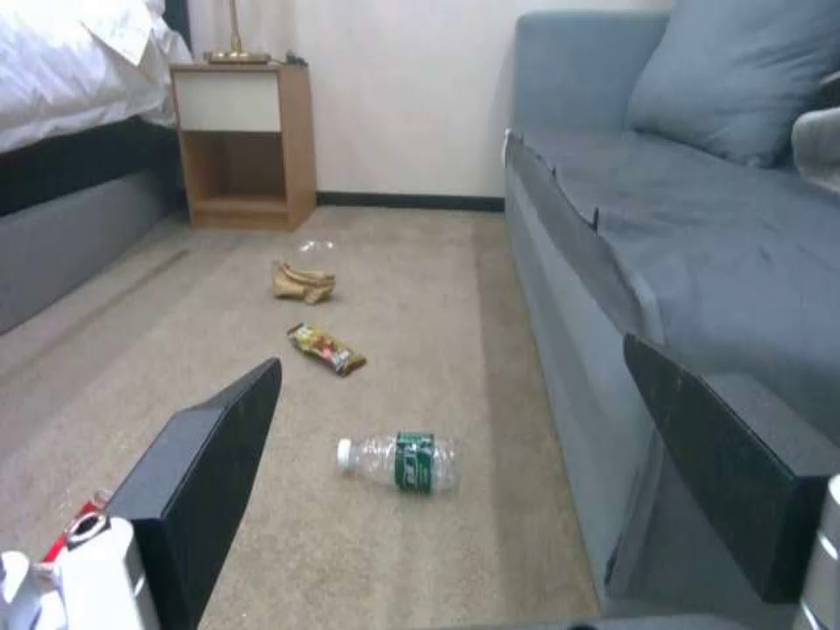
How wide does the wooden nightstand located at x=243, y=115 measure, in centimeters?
Around 48.1 cm across.
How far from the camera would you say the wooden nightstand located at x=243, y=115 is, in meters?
1.487 m, roughly.
